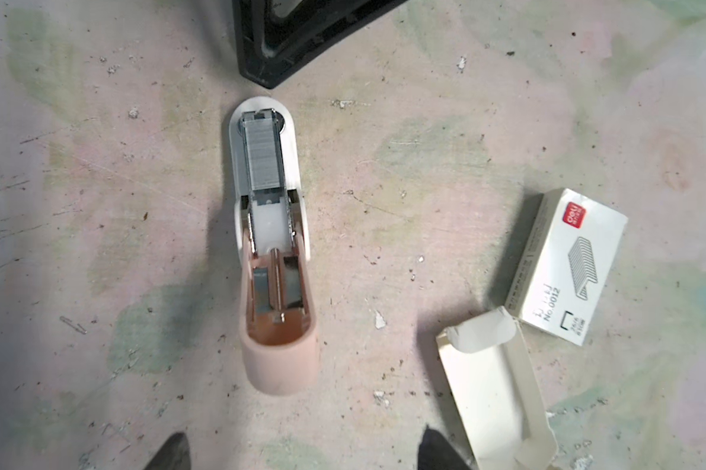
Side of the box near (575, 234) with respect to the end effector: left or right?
I'd say right.
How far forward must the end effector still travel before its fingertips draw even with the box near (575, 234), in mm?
The box near (575, 234): 80 millimeters.
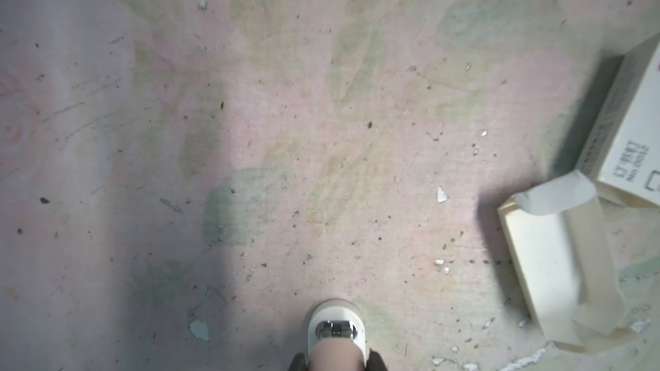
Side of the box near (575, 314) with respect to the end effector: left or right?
I'd say right.
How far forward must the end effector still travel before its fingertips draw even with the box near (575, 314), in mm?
The box near (575, 314): 21 millimeters.
